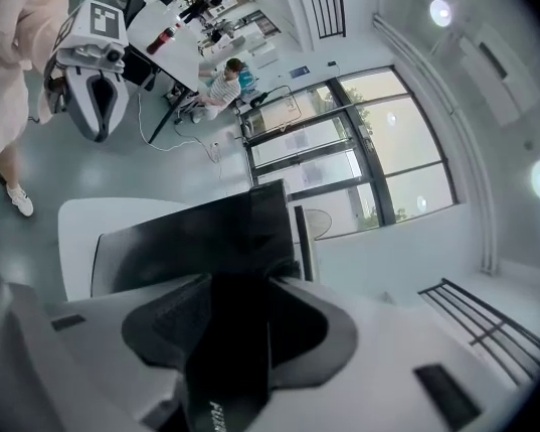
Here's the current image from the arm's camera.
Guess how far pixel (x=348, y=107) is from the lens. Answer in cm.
About 275.7 cm.

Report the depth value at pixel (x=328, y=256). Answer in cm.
Roughly 288.8 cm.

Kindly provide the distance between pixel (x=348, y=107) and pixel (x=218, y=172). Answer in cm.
Best guess: 311.8 cm.

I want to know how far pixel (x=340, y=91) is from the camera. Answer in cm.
I'd say 274.0 cm.

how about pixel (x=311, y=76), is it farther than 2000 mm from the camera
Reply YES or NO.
YES.

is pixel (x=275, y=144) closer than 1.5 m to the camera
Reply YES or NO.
NO.

